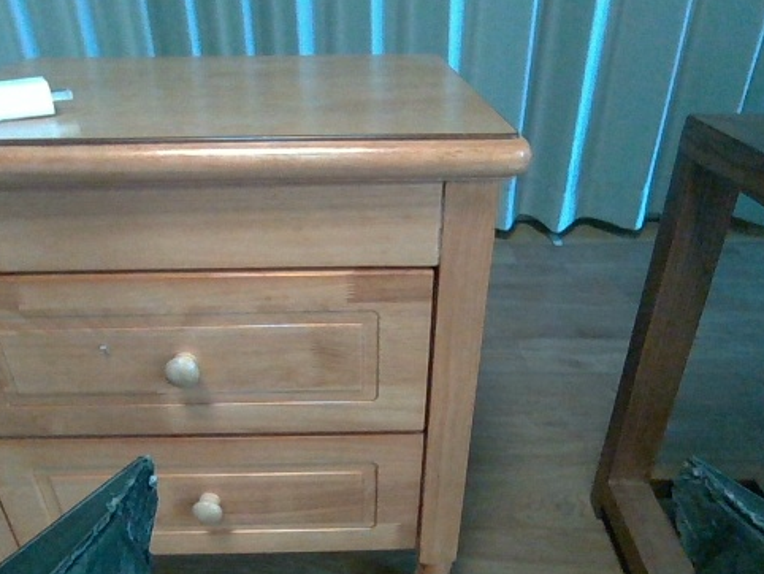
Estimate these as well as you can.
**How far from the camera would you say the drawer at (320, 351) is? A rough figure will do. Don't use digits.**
Forty-eight centimetres

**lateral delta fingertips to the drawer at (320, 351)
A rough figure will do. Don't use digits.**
Left by three centimetres

